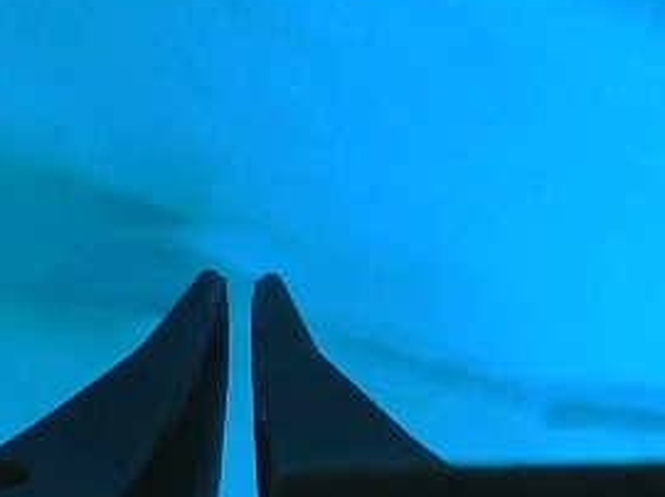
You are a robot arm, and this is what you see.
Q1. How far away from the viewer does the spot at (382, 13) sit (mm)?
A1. 166

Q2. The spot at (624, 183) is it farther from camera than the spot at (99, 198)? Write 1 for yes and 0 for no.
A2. 1

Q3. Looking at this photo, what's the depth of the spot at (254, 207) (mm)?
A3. 172

